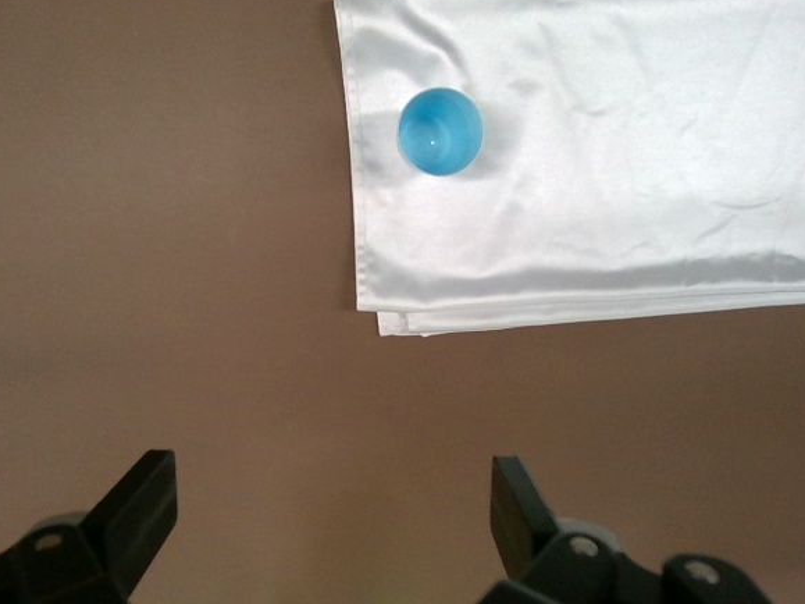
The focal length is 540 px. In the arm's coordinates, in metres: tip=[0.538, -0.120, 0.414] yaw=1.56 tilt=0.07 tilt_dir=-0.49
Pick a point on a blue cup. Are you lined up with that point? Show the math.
Blue cup: pixel (440, 124)
Going straight down, the gripper lands at: (371, 278)
Error right in the image ~ 0.063 m
Error up in the image ~ 0.144 m
Image right, in the arm's axes = (cos(yaw), sin(yaw)) = (cos(1.56), sin(1.56)) = (0.011, 1.000)
Image up, in the arm's axes = (-sin(yaw), cos(yaw)) = (-1.000, 0.011)
Move = error right * image right + error up * image up = 0.063 * (0.011, 1.000) + 0.144 * (-1.000, 0.011) = (-0.143, 0.065) m
New position = tip + move = (0.538, -0.120) + (-0.143, 0.065) = (0.395, -0.055) m
Distance to move = sqrt((-0.143)**2 + 0.065**2) = 0.157 m
Lined up (within 0.02 m)? 0.157 >= 0.02, so no
